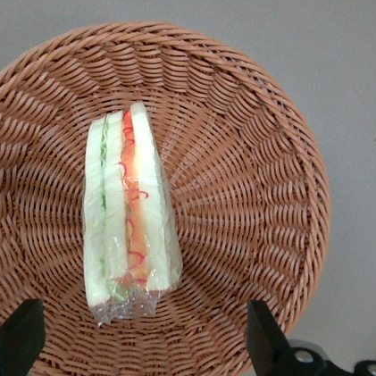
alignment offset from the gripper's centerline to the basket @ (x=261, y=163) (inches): right 3.4, up 2.2
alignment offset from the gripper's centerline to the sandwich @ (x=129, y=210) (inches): left 0.5, up 1.4
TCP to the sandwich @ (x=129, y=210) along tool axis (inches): 1.8
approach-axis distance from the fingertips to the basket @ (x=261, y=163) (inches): 5.6
